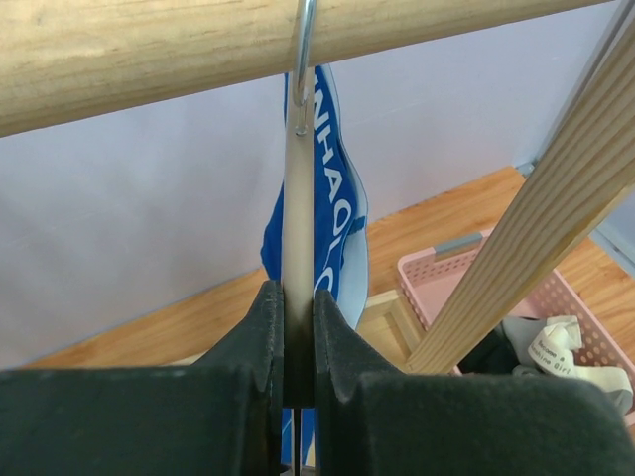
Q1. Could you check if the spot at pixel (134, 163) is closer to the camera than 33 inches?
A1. yes

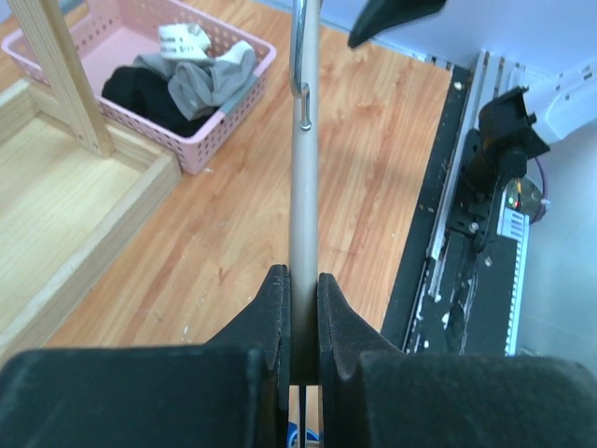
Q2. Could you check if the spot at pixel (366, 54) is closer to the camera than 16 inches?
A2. no

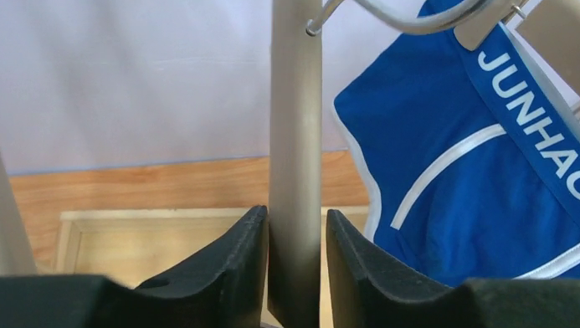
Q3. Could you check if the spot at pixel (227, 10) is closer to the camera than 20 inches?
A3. yes

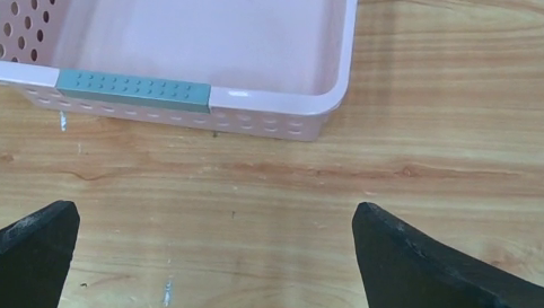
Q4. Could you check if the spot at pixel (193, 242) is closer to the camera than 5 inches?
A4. no

